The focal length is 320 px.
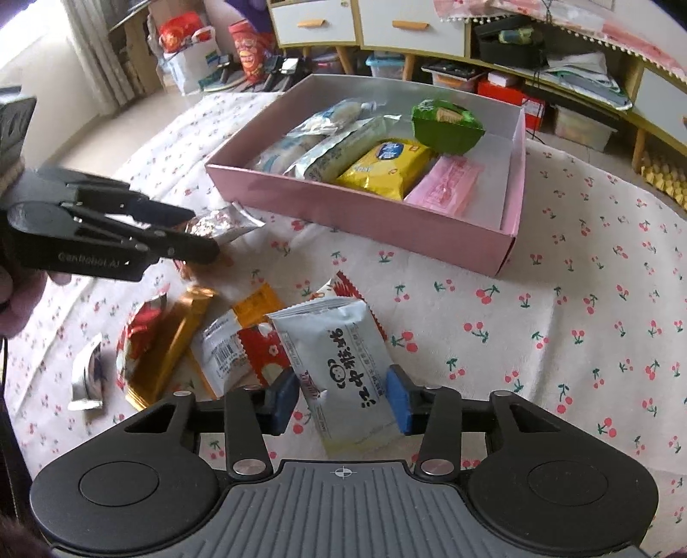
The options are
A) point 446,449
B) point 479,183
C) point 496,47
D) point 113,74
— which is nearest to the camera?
point 446,449

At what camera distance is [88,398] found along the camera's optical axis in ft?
0.61

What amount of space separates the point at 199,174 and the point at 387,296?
260mm

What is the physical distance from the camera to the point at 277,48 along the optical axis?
1080mm

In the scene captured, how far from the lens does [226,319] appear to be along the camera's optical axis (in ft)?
0.66

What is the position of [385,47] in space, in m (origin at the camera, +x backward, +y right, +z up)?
(-0.845, 0.140, 0.847)

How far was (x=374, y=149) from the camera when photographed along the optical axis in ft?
0.84

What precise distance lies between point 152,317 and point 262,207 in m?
0.13

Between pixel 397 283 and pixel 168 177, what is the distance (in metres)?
0.31

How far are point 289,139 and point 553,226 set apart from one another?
0.25m

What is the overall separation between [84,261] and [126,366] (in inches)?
3.65

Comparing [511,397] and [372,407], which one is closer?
[511,397]

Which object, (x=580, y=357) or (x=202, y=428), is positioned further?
(x=580, y=357)

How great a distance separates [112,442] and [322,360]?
85 millimetres

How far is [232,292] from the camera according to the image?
224 millimetres

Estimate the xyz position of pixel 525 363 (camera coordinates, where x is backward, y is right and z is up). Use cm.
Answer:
(-17.2, 11.1, -4.1)

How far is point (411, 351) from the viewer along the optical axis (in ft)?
0.62

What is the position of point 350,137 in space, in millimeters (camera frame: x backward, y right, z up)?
(-254, 5, 137)

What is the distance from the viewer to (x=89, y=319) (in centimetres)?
23.6

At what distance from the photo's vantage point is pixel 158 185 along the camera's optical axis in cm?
33.0

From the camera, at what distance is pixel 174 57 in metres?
1.17

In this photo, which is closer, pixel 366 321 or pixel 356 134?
pixel 366 321

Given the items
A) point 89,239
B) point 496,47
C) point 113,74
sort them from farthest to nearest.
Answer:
1. point 113,74
2. point 496,47
3. point 89,239
